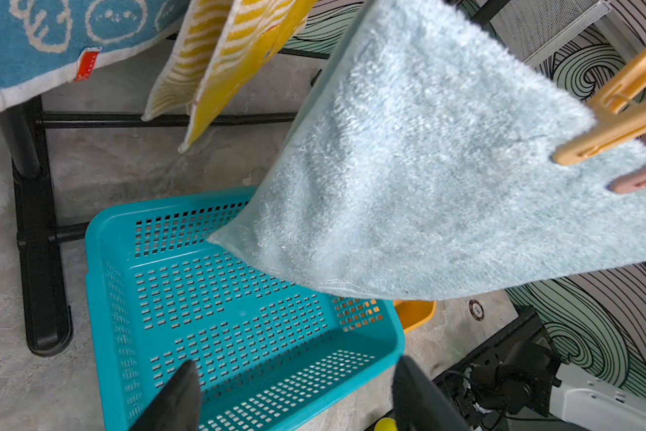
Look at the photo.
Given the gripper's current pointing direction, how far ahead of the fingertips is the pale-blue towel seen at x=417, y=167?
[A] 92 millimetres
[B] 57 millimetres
[A]
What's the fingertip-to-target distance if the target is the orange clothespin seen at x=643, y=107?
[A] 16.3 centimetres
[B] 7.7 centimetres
[A]
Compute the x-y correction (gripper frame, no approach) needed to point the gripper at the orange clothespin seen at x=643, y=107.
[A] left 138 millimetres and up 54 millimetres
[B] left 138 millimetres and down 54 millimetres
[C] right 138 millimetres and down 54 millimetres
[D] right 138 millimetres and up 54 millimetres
[D]
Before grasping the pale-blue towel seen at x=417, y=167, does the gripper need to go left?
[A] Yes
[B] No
[B]
